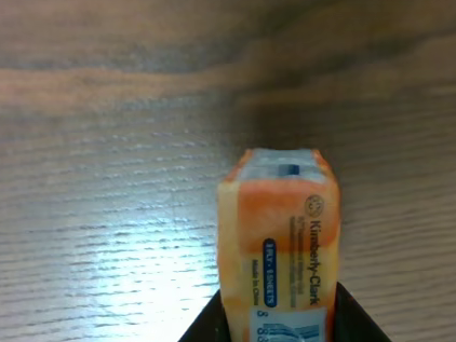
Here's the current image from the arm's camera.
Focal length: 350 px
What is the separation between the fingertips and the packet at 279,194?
4.3 centimetres
